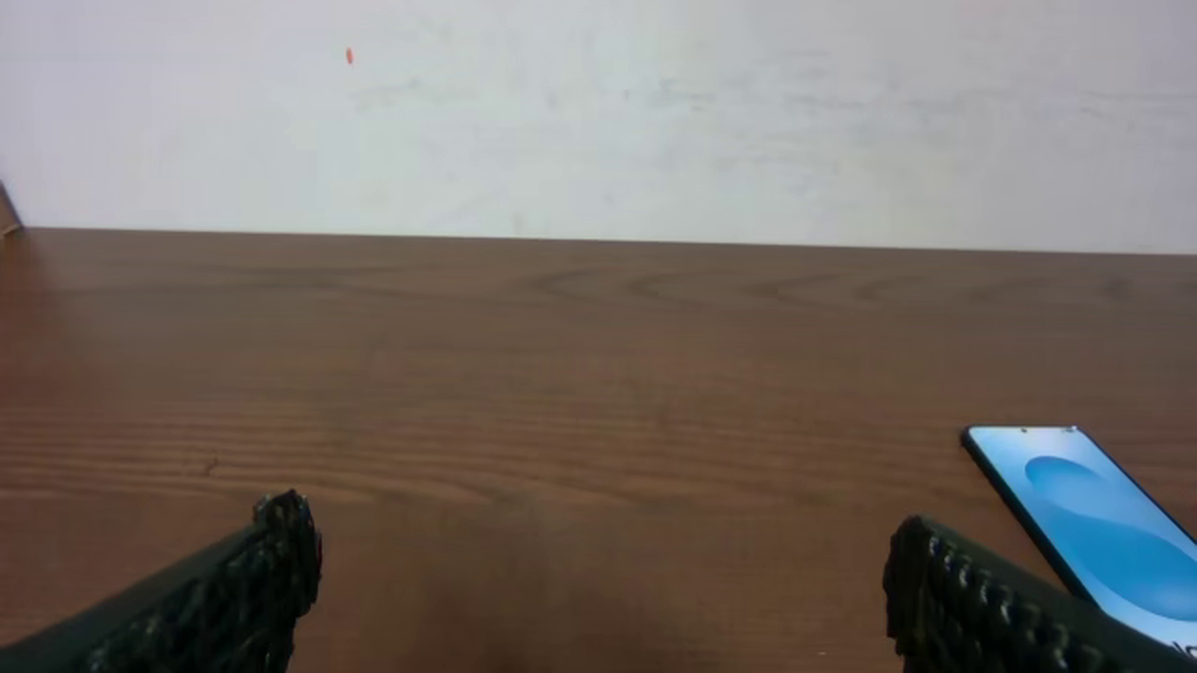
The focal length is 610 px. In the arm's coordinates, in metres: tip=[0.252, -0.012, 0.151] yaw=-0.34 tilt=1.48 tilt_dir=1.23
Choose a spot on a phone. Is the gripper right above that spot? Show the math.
Phone: at (1119, 552)
Where the gripper would land: below the picture
Offset right in the picture ≈ 0.258 m
Offset up in the picture ≈ 0.132 m
Picture right, in the arm's axes = (cos(yaw), sin(yaw)) = (cos(-0.34), sin(-0.34)) = (0.943, -0.333)
Picture up, in the arm's axes = (-sin(yaw), cos(yaw)) = (0.333, 0.943)
Move = offset right × picture right + offset up × picture up = 0.258 × (0.943, -0.333) + 0.132 × (0.333, 0.943) = (0.287, 0.039) m
New position = tip + move = (0.252, -0.012) + (0.287, 0.039) = (0.539, 0.027) m
Distance to move = √(0.287² + 0.039²) = 0.290 m
Lined up (within 0.02 m)? 0.290 ≥ 0.02, so no
